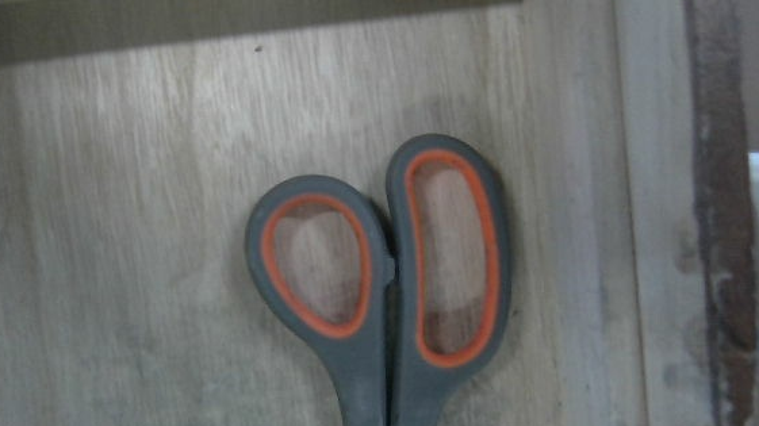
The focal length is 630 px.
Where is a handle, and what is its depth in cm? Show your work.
Location: (429, 375)
Edge pixels: (399, 308), (507, 307)
Apparent size = sqrt((507 - 399)^2 + (308 - 307)^2) = 108 px
Real size: about 3.3 cm
Depth = focal length * real size / apparent size = 630 * 3.3 / 108 = 19.2 cm
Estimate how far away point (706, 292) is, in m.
0.13
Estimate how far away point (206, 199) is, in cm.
18.8
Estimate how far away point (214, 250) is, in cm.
18.9
